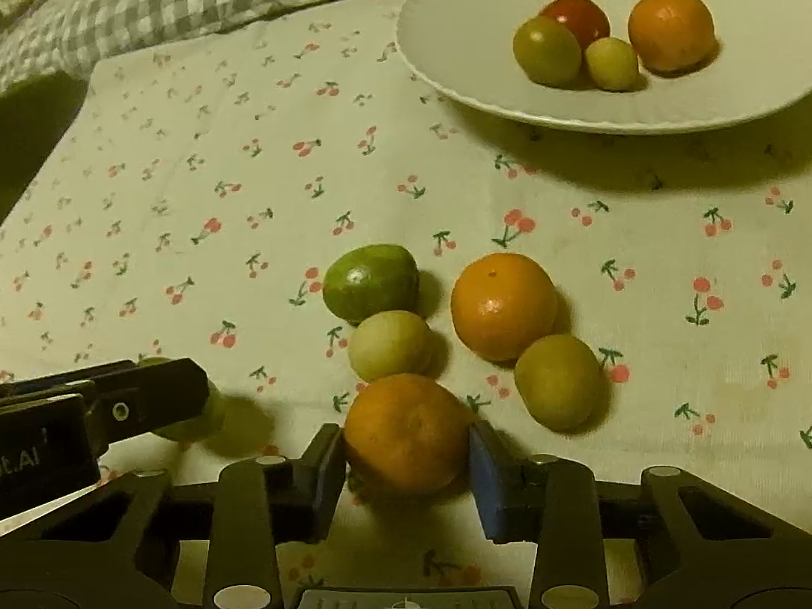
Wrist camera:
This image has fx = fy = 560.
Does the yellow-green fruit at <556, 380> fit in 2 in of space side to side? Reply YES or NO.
YES
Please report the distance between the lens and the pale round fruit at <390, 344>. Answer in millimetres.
174 mm
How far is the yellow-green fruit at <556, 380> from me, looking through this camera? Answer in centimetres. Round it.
15 cm
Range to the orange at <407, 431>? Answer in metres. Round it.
0.13 m
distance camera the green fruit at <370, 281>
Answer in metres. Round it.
0.19 m
